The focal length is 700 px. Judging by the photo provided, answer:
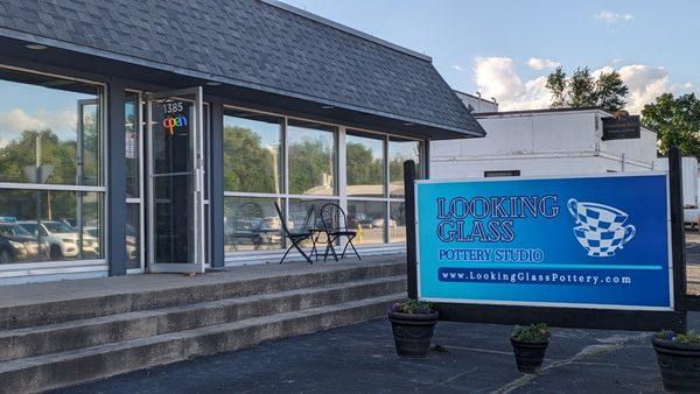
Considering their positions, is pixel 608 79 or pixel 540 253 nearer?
pixel 540 253

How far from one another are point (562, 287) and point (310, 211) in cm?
586

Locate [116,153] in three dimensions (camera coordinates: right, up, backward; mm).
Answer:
(-2761, 516, -8234)

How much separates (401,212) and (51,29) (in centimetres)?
870

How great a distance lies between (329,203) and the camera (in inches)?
472

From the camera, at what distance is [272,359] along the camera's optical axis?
21.5 ft

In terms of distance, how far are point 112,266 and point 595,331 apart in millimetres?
5790

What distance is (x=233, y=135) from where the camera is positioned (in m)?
10.2

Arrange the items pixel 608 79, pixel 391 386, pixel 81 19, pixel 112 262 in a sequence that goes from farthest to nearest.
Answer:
pixel 608 79, pixel 112 262, pixel 81 19, pixel 391 386

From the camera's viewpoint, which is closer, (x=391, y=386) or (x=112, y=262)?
(x=391, y=386)

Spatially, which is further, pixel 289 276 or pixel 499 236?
pixel 289 276

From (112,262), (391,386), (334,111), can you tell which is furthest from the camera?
(334,111)

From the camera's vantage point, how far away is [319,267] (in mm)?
9531

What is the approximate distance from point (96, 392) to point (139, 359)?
70cm

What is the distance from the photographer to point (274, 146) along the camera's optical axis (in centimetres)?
1091

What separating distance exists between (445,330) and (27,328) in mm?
4585

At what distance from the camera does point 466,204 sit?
6.84 meters

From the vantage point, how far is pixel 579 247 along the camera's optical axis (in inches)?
247

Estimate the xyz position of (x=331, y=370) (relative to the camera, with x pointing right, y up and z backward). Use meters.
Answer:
(-0.16, -1.54, -6.21)

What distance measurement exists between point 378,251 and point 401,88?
307cm

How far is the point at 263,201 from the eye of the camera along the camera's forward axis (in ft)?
34.9

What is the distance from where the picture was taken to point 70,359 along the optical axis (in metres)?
5.54

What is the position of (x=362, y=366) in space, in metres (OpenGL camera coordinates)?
(0.11, -1.55, -6.38)
